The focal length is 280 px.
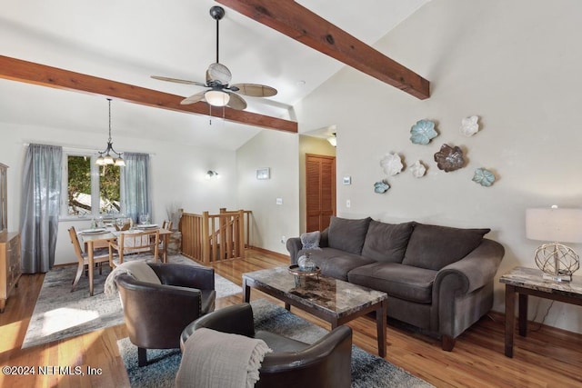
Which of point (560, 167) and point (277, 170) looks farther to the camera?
point (277, 170)

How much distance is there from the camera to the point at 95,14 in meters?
2.92

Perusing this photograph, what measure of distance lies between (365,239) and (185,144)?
4780mm

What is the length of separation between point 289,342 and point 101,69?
160 inches

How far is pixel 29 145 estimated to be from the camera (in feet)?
15.8

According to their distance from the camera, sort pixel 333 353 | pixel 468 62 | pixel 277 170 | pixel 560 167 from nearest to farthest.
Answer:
pixel 333 353
pixel 560 167
pixel 468 62
pixel 277 170

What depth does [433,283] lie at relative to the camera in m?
2.52

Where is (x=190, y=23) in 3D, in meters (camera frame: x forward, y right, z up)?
(3.24, -1.15, 1.96)

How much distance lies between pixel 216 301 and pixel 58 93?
12.5ft

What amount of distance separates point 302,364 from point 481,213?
2990mm

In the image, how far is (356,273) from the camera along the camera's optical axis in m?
3.10

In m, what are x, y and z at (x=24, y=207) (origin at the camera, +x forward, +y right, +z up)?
(4.73, -4.45, -0.23)

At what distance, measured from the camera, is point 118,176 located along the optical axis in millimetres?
5820

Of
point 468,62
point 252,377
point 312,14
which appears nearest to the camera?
point 252,377

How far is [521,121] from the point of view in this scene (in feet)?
9.57

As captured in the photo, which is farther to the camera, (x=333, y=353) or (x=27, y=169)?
(x=27, y=169)

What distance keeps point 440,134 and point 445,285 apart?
77.9 inches

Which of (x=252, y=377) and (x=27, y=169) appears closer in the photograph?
(x=252, y=377)

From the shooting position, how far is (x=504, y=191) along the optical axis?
3039 mm

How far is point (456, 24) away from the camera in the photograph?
335 cm

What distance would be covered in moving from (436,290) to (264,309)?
1.82 metres

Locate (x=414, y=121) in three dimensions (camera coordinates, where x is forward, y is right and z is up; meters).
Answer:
(3.78, 1.65, 0.97)

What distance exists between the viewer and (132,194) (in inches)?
228
